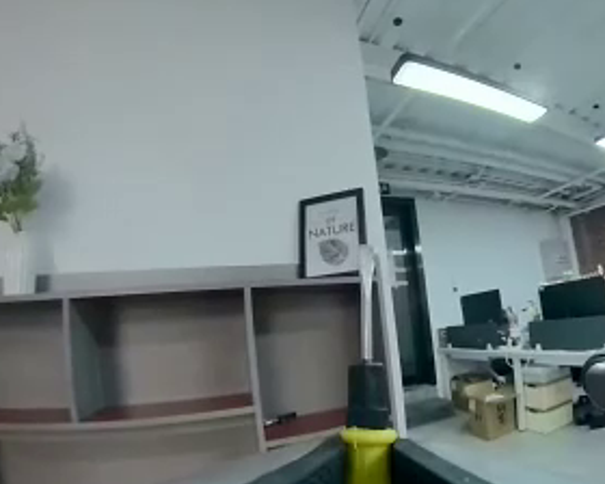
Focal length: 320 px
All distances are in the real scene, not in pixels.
<question>How distant is the spot at pixel 420,130 from the spot at pixel 441,234?</question>
<answer>From the spot at pixel 441,234 to the spot at pixel 420,130 it is 165 cm.</answer>
<question>At what distance from the camera does the spot at pixel 558,219 appear?</question>
<answer>Seen from the camera, the spot at pixel 558,219 lies at a depth of 433 cm.</answer>
<question>How far do you reckon the spot at pixel 333,89 is from the spot at pixel 558,219?</question>
<answer>The spot at pixel 558,219 lies at a distance from the spot at pixel 333,89 of about 528 cm.</answer>
